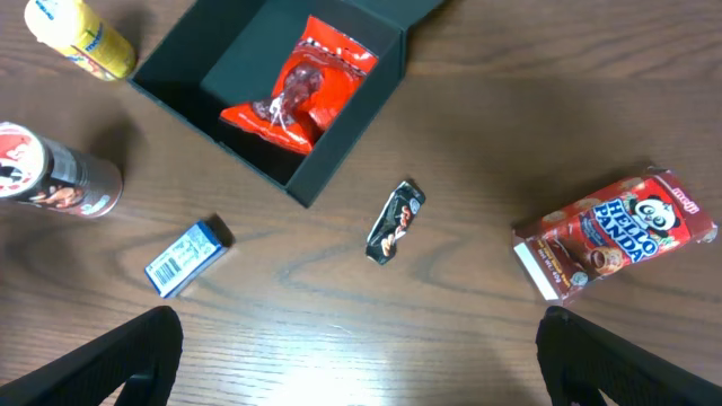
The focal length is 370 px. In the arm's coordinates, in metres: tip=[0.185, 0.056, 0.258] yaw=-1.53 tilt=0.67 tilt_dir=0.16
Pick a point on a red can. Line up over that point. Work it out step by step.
Red can: pixel (59, 179)
Where the gripper would land: (384, 301)
Error right in the picture ~ -0.289 m
Error up in the picture ~ 0.105 m
Picture right, in the arm's axes = (cos(yaw), sin(yaw)) = (cos(-1.53), sin(-1.53)) = (0.041, -0.999)
Picture up, in the arm's axes = (-sin(yaw), cos(yaw)) = (0.999, 0.041)
Move = error right * picture right + error up * picture up = -0.289 * (0.041, -0.999) + 0.105 * (0.999, 0.041) = (0.093, 0.293) m
Target = tip + move = (0.185, 0.056) + (0.093, 0.293) = (0.278, 0.349) m
Distance to move = sqrt(0.093**2 + 0.293**2) = 0.307 m
Lined up before moving (within 0.02 m)? 0.307 >= 0.02, so no
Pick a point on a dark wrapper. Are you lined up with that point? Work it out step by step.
Dark wrapper: pixel (407, 199)
Where the gripper would land: (384, 301)
Error right in the picture ~ 0.024 m
Error up in the picture ~ 0.097 m
Picture right, in the arm's axes = (cos(yaw), sin(yaw)) = (cos(-1.53), sin(-1.53)) = (0.041, -0.999)
Picture up, in the arm's axes = (-sin(yaw), cos(yaw)) = (0.999, 0.041)
Move = error right * picture right + error up * picture up = 0.024 * (0.041, -0.999) + 0.097 * (0.999, 0.041) = (0.098, -0.020) m
Target = tip + move = (0.185, 0.056) + (0.098, -0.020) = (0.283, 0.036) m
Distance to move = sqrt(0.098**2 + (-0.020)**2) = 0.100 m
Lined up (within 0.02 m)? 0.100 >= 0.02, so no
